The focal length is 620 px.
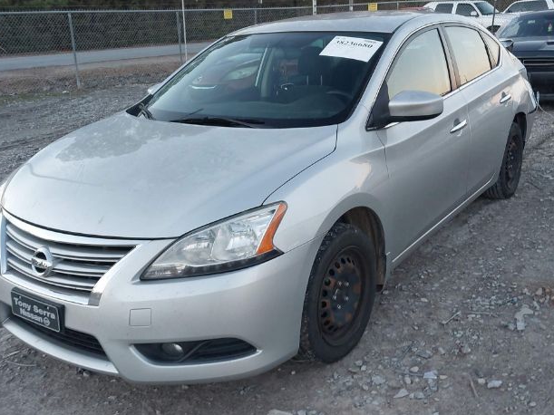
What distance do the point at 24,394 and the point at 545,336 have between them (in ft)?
8.90

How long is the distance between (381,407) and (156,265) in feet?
4.04

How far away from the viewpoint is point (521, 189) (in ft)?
19.0

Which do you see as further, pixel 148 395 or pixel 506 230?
pixel 506 230

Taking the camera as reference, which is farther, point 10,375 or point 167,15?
point 167,15

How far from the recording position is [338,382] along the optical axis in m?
3.04

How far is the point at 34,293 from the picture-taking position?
2746mm

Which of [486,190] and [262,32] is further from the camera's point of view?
[486,190]

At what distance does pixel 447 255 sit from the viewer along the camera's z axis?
4444 millimetres

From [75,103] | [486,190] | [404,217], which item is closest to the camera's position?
[404,217]

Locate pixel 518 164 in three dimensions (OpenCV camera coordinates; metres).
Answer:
(2.18, -0.39, 5.51)

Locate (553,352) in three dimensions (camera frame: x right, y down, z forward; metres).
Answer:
(1.44, 0.75, 3.19)

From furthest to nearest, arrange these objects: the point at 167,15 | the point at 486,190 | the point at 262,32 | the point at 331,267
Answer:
the point at 167,15, the point at 486,190, the point at 262,32, the point at 331,267

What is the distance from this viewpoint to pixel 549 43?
975 cm

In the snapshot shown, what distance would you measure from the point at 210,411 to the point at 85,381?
703mm

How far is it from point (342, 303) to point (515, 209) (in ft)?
9.29

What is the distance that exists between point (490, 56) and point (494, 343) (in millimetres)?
2652

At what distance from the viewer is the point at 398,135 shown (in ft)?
11.3

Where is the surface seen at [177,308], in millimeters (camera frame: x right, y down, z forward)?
(-396, 402, 2484)

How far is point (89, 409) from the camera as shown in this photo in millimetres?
2956

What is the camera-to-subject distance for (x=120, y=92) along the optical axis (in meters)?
13.7

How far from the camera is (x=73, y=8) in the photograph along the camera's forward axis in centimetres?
3036

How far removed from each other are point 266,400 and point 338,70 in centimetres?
188
